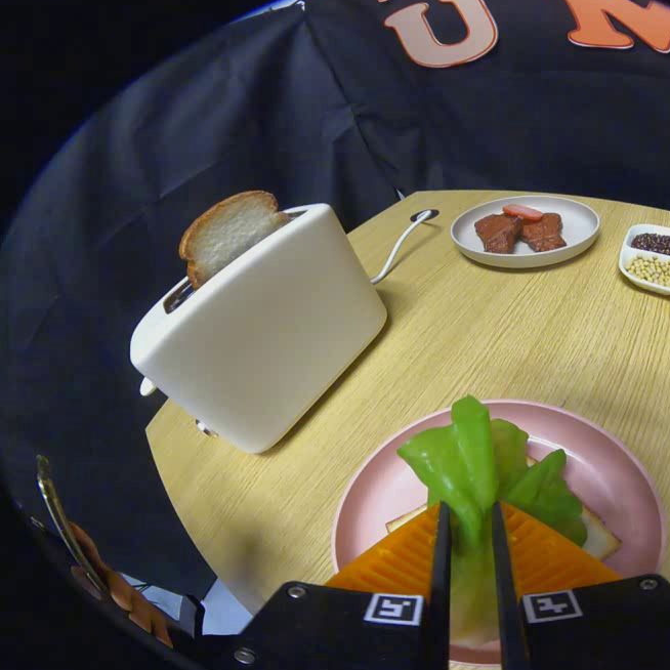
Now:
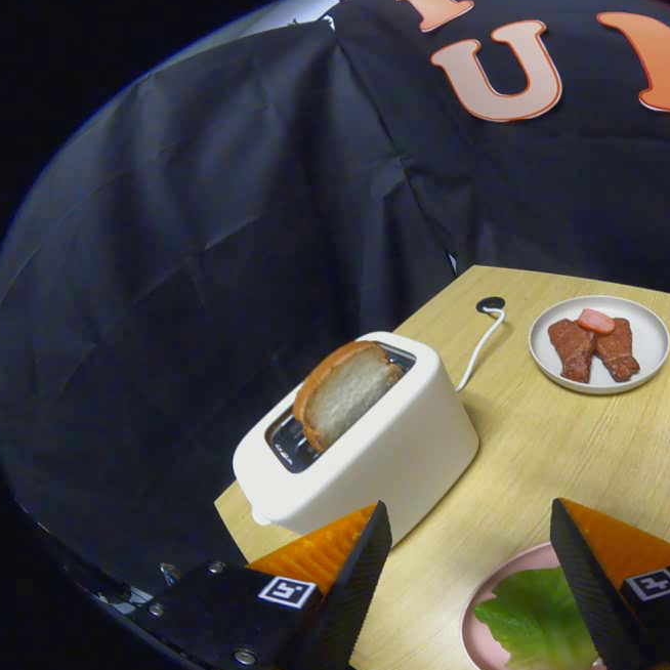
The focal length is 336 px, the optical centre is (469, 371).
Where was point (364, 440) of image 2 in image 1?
[239, 271]
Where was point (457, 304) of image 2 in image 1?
[393, 220]
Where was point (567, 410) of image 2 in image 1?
[486, 285]
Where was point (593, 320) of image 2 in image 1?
[520, 209]
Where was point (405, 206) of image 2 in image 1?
[354, 148]
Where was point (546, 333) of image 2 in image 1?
[472, 226]
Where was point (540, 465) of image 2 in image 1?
[451, 336]
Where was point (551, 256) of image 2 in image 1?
[497, 185]
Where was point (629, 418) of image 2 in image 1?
[555, 290]
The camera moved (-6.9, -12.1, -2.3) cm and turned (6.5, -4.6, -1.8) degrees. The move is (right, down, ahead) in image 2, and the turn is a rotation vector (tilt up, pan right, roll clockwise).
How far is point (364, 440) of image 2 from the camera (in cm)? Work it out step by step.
Match in image 1: (239, 271)
Lens distortion: too large to triangulate
Estimated depth ≈ 23.3 cm
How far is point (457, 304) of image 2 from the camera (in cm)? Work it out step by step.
Match in image 1: (393, 220)
Lens distortion: too large to triangulate
Estimated depth ≈ 66.8 cm
